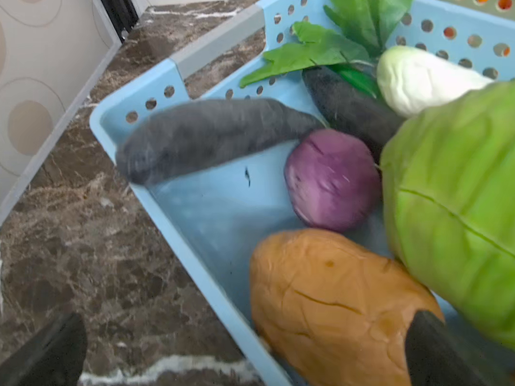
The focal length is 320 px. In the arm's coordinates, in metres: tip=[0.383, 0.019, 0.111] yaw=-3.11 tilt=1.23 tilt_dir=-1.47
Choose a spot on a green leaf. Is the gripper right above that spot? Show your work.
Green leaf: pixel (326, 47)
Where the gripper would land: (249, 349)
Gap right in the picture ≈ 0.060 m
Gap up in the picture ≈ 0.187 m
Picture right, in the arm's axes = (cos(yaw), sin(yaw)) = (cos(-3.11), sin(-3.11)) = (-1.000, -0.032)
Picture up, in the arm's axes = (-sin(yaw), cos(yaw)) = (0.032, -1.000)
Move = gap right × picture right + gap up × picture up = 0.060 × (-1.000, -0.032) + 0.187 × (0.032, -1.000) = (-0.054, -0.189) m
Target = tip + move = (0.383, 0.019) + (-0.054, -0.189) = (0.329, -0.170) m
Distance to move = √((-0.054)² + (-0.189)²) = 0.197 m
Lined up (within 0.02 m)? 0.197 ≥ 0.02, so no
